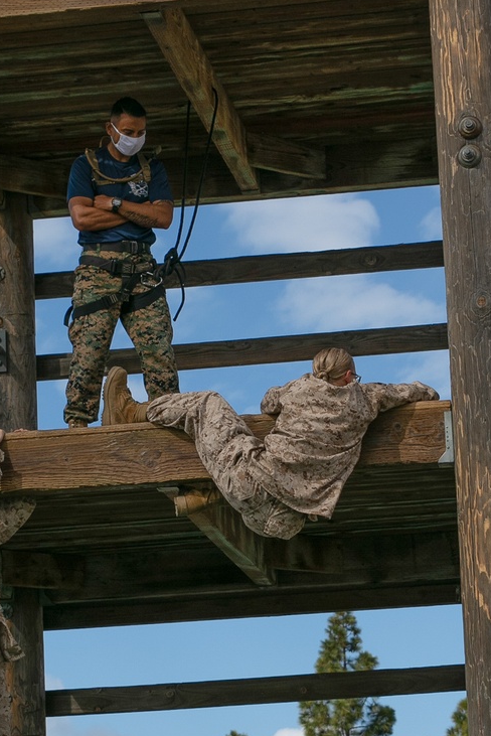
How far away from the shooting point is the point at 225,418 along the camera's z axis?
32.8 ft

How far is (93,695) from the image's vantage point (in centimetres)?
1356

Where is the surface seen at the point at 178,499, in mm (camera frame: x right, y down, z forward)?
(-381, 750, 10260)

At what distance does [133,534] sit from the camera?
12.5 metres

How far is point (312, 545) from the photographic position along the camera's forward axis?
1295 cm

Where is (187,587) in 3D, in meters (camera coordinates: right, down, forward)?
(-0.43, 1.63, 13.36)

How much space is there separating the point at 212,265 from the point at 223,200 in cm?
50

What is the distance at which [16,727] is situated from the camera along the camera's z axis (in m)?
13.2

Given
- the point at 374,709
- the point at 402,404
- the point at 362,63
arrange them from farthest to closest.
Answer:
the point at 374,709
the point at 362,63
the point at 402,404

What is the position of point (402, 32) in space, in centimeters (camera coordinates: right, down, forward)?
(101, -214, 1168)

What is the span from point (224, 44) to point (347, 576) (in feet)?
13.0

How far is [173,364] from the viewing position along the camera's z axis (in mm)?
11233

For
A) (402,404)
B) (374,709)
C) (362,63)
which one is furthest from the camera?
(374,709)

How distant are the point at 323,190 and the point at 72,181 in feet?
9.93

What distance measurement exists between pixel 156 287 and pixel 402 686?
3.87 metres

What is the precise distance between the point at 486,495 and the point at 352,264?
4.35m

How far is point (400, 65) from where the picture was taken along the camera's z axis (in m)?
12.3

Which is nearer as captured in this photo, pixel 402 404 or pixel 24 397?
pixel 402 404

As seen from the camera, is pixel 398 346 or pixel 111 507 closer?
pixel 111 507

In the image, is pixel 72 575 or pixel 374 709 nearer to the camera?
pixel 72 575

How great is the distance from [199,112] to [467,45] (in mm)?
2229

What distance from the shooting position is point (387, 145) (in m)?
13.7

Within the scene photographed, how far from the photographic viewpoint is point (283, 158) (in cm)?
1348
